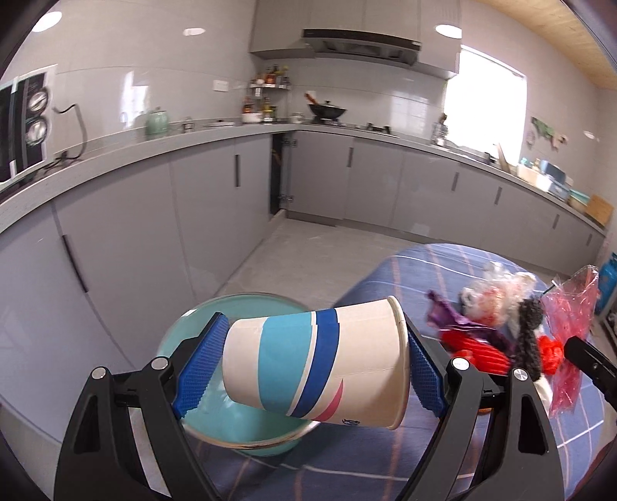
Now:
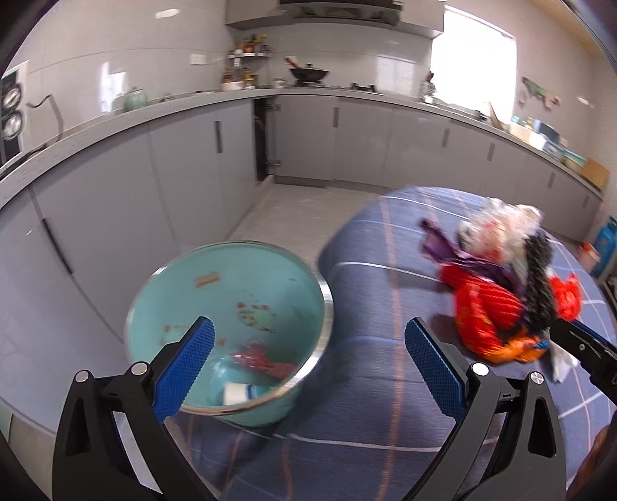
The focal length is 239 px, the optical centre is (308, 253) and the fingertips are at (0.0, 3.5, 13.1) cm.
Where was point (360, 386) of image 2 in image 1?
[367, 430]
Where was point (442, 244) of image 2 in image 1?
[445, 313]
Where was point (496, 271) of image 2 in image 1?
[491, 333]
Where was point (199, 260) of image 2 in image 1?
[223, 305]
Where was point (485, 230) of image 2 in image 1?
[484, 297]
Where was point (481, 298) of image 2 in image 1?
[474, 357]
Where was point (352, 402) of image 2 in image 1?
[359, 442]
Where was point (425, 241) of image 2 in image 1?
[431, 311]
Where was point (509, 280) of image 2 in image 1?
[502, 341]
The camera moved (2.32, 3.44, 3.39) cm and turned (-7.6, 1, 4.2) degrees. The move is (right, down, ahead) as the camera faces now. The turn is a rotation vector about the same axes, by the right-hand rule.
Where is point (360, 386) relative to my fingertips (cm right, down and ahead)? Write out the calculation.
In image 1: (367, 430)
Lens distortion: too large to triangulate
Depth by eye ≈ 15.5 cm
Right of the camera ≈ 3.8 cm
Down from the camera ≈ 9.9 cm
Offset = (right, down, depth) − fingertips = (3.8, 9.9, 15.5) − (0.0, 3.5, 13.1) = (3.8, 6.4, 2.4) cm
Between the fingers? no
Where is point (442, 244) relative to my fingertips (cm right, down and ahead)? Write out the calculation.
In image 1: (445, 313)
Lens distortion: too large to triangulate
Depth by eye ≈ 20.5 cm
Right of the camera ≈ 13.0 cm
Down from the camera ≈ -0.9 cm
Offset = (right, down, depth) − fingertips = (13.0, -0.9, 20.5) − (0.0, 3.5, 13.1) = (13.0, -4.4, 7.4) cm
Between the fingers? no
